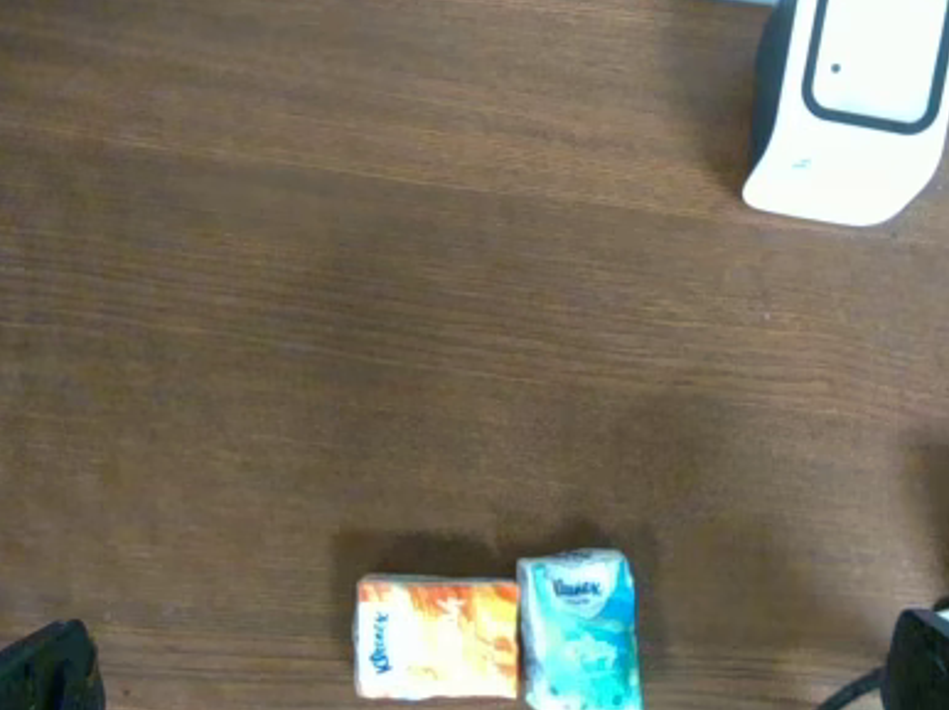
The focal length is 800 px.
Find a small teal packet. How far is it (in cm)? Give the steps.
Pixel: (576, 585)
Endpoints: (524, 637), (635, 632)
Apparent size = sqrt((635 - 524)**2 + (637 - 632)**2) = 111 px
Real size ~ 5.1 cm
Distance from the camera = focal length * real size / apparent size = 800 * 5.1 / 111 = 36.8 cm
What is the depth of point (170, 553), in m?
0.387
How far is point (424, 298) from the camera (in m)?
0.430
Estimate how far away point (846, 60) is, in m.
0.401
